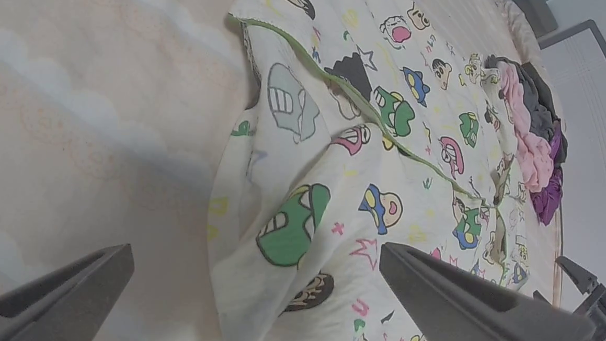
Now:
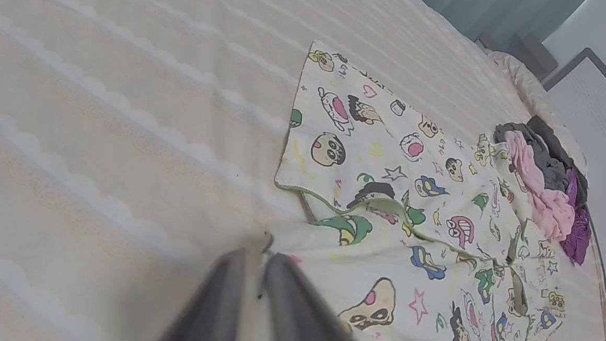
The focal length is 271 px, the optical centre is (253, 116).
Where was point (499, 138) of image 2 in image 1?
[490, 65]
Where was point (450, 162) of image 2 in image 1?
[437, 63]
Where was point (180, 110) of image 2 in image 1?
out of view
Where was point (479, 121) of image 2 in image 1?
[472, 42]
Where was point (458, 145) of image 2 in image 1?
[449, 49]
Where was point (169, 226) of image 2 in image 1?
[33, 39]
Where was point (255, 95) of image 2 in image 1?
out of view
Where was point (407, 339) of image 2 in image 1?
[364, 256]
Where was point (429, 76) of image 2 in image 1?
out of view
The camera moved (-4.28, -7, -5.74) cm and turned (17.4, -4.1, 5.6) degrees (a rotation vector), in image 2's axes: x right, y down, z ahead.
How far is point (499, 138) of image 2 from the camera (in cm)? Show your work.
Same point in image 1: (490, 65)
Lens distortion: too large to triangulate
Estimated depth ≈ 49.3 cm
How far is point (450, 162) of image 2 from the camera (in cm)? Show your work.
Same point in image 1: (437, 63)
Lens distortion: too large to triangulate
Estimated depth ≈ 36.1 cm
